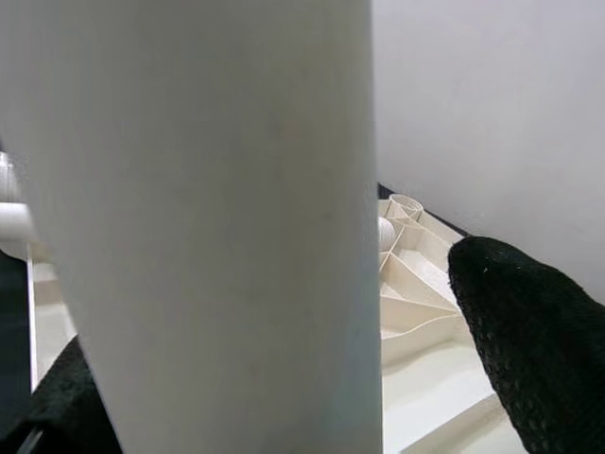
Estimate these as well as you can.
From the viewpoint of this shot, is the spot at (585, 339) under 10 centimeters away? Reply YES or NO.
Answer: YES
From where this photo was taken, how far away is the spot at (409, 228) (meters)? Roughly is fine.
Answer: 0.50 meters
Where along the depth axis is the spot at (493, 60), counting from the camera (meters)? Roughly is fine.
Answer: 0.59 meters
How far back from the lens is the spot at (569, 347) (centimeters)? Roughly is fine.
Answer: 6 centimeters
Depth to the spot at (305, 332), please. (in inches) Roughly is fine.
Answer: 2 inches
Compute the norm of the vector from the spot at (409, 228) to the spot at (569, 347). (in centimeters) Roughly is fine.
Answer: 45 centimeters
